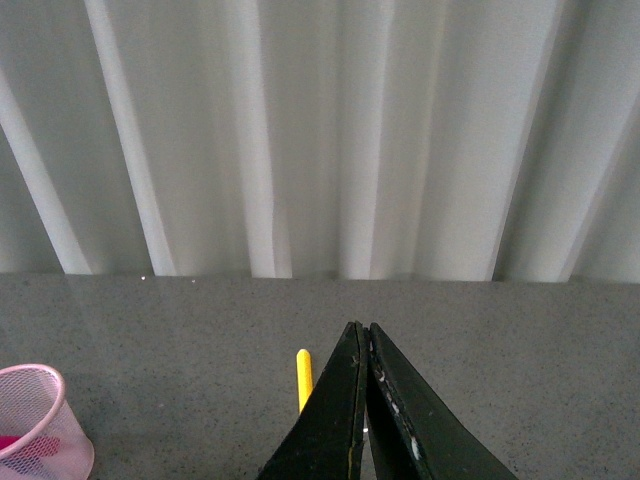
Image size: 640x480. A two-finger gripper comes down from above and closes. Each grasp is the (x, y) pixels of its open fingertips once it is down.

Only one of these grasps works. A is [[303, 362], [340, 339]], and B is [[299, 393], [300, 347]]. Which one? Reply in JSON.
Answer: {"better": "B", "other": "finger_hits_object"}

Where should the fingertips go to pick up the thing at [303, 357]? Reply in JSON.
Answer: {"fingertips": [[289, 369], [320, 368]]}

